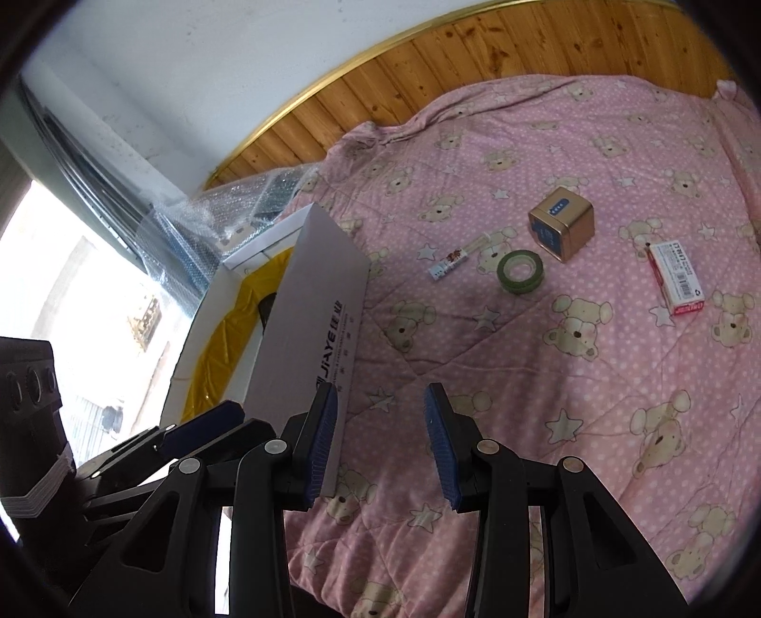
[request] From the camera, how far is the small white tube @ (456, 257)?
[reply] About 0.311 m.
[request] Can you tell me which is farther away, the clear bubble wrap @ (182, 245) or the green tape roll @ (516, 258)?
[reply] The clear bubble wrap.
